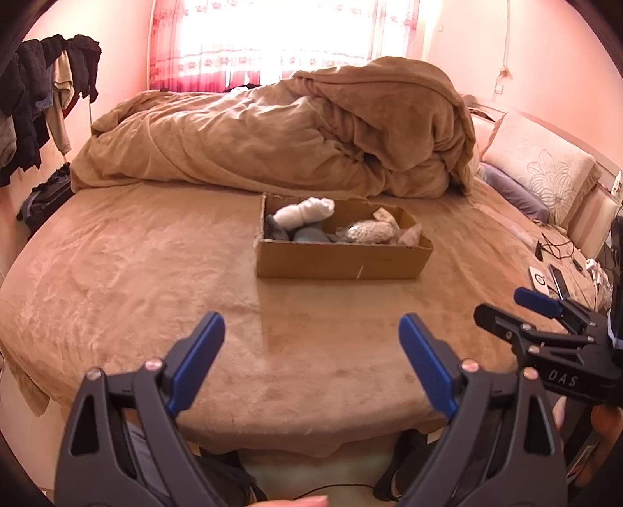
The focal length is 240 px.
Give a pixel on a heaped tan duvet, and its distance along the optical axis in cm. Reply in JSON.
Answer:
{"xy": [312, 133], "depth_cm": 47.9}

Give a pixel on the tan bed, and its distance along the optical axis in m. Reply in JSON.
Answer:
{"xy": [156, 281], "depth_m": 0.288}

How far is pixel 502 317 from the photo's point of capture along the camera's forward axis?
0.394 feet

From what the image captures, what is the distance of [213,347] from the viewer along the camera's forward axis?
0.101m

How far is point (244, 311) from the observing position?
28.0 cm

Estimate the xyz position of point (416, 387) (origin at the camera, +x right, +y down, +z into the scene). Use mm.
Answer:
(129, 164, 237)

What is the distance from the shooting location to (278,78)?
2.126 m

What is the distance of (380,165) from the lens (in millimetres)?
548

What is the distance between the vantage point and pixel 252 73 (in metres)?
2.041

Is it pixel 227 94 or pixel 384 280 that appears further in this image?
pixel 227 94

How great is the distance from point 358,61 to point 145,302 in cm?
298.8

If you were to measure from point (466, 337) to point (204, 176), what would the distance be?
0.604 metres

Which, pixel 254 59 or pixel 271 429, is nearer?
pixel 271 429

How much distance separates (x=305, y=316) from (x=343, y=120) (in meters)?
0.455

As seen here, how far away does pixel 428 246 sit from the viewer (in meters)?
0.337

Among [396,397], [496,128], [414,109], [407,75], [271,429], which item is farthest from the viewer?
[496,128]

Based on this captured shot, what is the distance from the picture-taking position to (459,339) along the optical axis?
28.1cm

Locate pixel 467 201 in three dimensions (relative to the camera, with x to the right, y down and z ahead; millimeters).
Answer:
(563, -184, 709)

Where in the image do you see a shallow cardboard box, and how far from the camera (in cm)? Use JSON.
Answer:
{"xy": [343, 261], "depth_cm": 31.4}

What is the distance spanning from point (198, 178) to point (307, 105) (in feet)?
0.984
